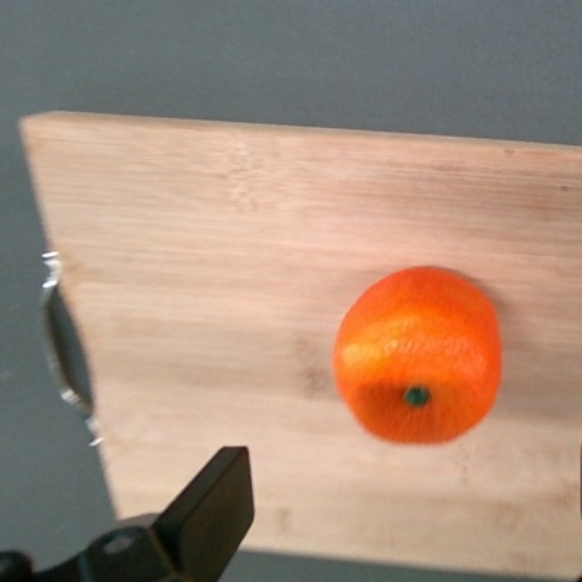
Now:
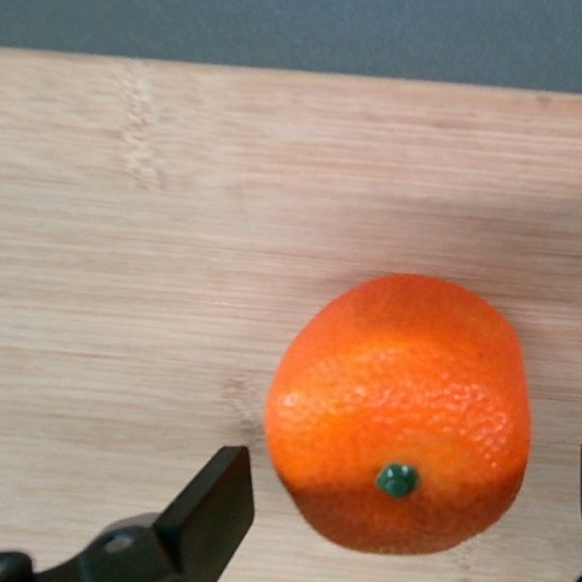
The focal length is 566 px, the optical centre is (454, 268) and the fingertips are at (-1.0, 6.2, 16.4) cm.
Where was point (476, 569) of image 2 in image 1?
[472, 471]
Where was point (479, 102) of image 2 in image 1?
[465, 153]
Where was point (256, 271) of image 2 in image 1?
[317, 265]
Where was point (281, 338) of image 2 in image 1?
[334, 310]
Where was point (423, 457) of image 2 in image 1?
[432, 382]
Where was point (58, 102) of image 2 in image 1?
[185, 156]
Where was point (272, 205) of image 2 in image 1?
[328, 222]
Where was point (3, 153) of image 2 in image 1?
[148, 190]
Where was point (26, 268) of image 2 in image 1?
[161, 265]
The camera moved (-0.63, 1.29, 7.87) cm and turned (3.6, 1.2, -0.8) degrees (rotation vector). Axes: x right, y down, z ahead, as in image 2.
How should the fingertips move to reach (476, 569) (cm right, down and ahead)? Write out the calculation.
In image 1: (472, 471)
Lens distortion: small
With the camera's turn undone = (472, 471) rotated by (-3.6, -1.2, 0.8) degrees = (457, 512)
Disparity in y = 512 - 569 = -57 px
Pixels from centre = 512 - 268 = 244 px
Depth = (focal length × move down - pixels from centre × move ahead) / disparity = (566 × 1.29 - 244 × 7.87) / (-57) = (730.14 - 1920.28) / (-57) = -1190.14 / (-57) = 20.9 cm
Right of the camera = (x - centre x) × depth / focal length = (476 - 454) × 20.9 / 566 = 0.8 cm
Down from the camera = (y - centre y) × depth / focal length = (569 - 268) × 20.9 / 566 = 11.1 cm
From the fingertips = (right, down, depth) - fingertips = (0.8, 11.1, 20.9) - (-1.0, 6.2, 16.4) = (1.8, 4.9, 4.5) cm
Would closing now pinch that exact spot? no
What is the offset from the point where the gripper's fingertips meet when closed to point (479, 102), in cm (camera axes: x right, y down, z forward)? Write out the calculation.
In image 1: (465, 153)
Lens distortion: small
With the camera's turn undone = (465, 153) rotated by (-3.6, -1.2, 0.8) degrees = (454, 190)
Disparity in y = 190 - 102 = 88 px
Pixels from centre = 190 - 268 = -78 px
Depth = (focal length × move down - pixels from centre × move ahead) / disparity = (566 × 1.29 - (-78) × 7.87) / 88 = (730.14 - (-613.86)) / 88 = 1344 / 88 = 15.3 cm
Right of the camera = (x - centre x) × depth / focal length = (479 - 454) × 15.3 / 566 = 0.7 cm
Down from the camera = (y - centre y) × depth / focal length = (102 - 268) × 15.3 / 566 = -4.5 cm
From the fingertips = (right, down, depth) - fingertips = (0.7, -4.5, 15.3) - (-1.0, 6.2, 16.4) = (1.7, -10.7, -1.1) cm
Would closing now pinch that exact spot? no
